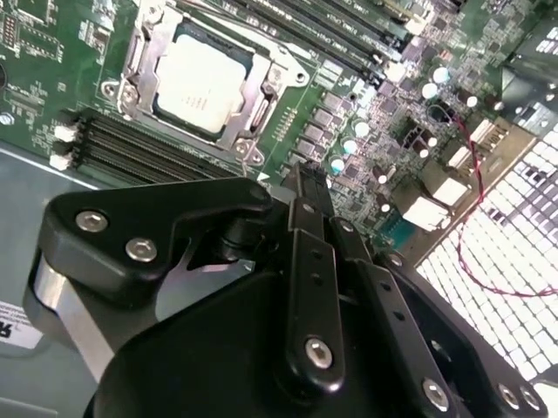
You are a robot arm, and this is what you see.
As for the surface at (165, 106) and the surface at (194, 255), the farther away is the surface at (165, 106).
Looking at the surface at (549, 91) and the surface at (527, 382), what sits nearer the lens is the surface at (527, 382).
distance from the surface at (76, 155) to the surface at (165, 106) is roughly 2.5 inches
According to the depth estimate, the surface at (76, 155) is 8.1 inches from the camera.
